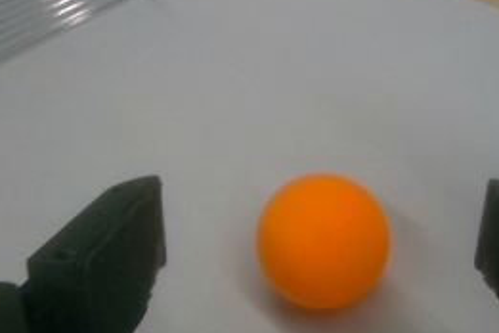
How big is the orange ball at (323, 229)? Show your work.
Actual span ≈ 3.9 cm
Edge pixels: (323, 175), (323, 307)
Span in the image = 307 - 175 = 132 px
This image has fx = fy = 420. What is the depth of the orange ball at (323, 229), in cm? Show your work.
Depth = focal length × actual span / span in the image = 420 × 3.9 / 132 = 12.4 cm
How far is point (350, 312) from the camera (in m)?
0.14
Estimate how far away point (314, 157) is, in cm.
17.4
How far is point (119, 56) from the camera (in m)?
0.22
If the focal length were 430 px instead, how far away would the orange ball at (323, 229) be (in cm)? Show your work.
Depth = focal length × actual span / span in the image = 430 × 3.9 / 132 = 12.7 cm
